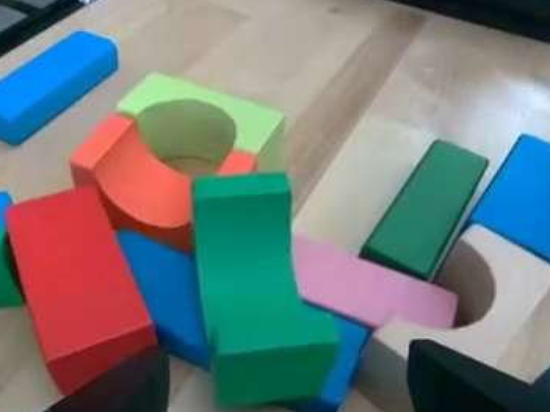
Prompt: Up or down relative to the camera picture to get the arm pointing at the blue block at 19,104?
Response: Up.

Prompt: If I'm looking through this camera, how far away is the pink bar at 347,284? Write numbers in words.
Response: Six inches.

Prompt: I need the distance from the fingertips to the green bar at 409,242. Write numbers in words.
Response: Three inches.

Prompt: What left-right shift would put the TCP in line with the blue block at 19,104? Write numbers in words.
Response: Left by four inches.

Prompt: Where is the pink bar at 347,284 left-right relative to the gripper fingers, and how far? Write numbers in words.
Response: Right by one inch.

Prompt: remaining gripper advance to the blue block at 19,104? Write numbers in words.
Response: Five inches.

